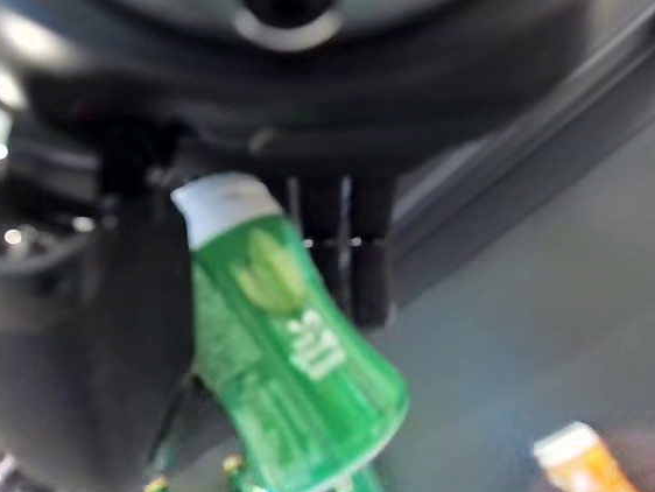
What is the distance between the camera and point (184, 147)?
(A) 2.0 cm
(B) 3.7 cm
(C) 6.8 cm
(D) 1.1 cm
(C) 6.8 cm
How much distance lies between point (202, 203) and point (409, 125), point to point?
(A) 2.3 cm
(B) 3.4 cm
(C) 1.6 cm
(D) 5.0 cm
(D) 5.0 cm
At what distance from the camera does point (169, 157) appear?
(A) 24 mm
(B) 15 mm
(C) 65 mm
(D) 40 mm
(C) 65 mm
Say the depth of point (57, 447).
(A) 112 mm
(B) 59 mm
(B) 59 mm
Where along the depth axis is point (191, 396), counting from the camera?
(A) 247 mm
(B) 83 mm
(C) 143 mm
(B) 83 mm
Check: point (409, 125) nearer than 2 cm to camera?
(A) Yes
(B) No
(B) No
